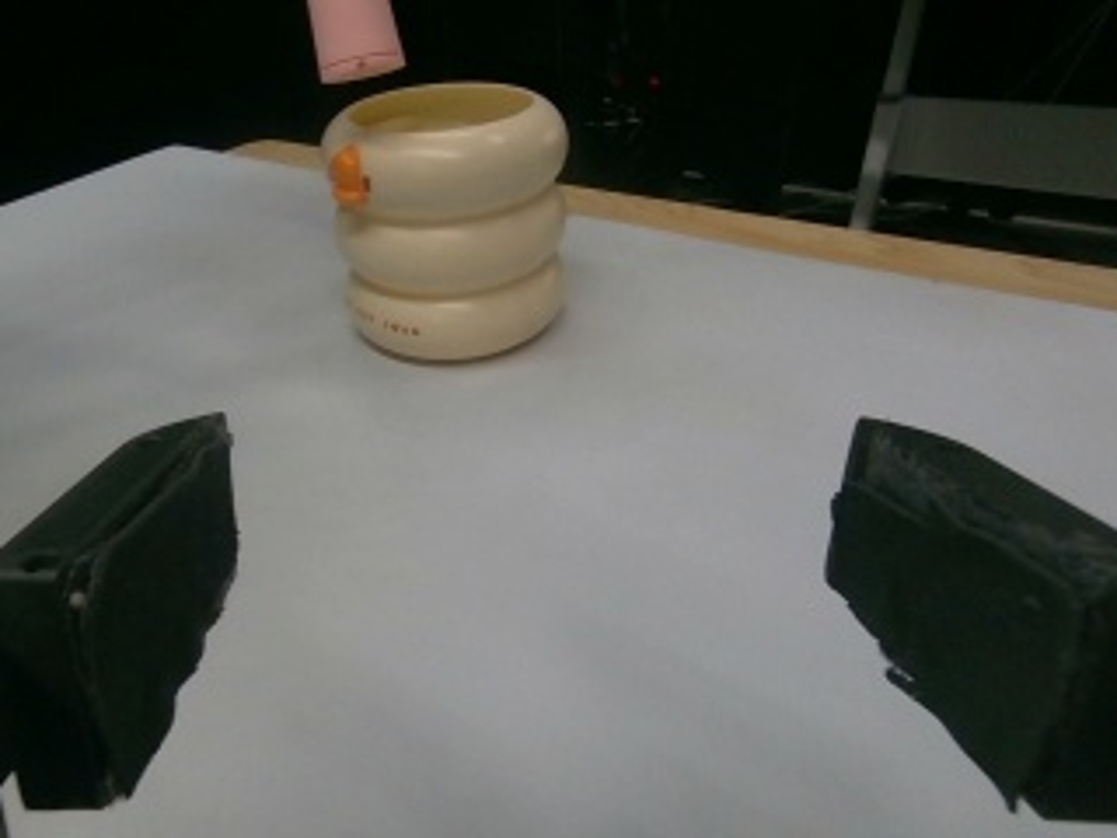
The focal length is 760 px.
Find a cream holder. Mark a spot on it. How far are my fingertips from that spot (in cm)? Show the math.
Where the fingertips would meet: at (516, 462), depth ≈ 11.2 cm
Cream holder: at (445, 151), depth ≈ 28.0 cm
Ahead = object depth - fingertip depth = 28.0 - 11.2 = 16.8 cm
Right of the fingertips ≈ -1.3 cm
Down from the fingertips ≈ -10.5 cm
Straight-line distance = √(ahead² + right² + down²) = √(16.8² + (-1.3)² + (-10.5)²) = 19.9 cm
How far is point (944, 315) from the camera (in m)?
0.335
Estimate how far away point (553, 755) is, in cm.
18.5
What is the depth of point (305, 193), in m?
0.536
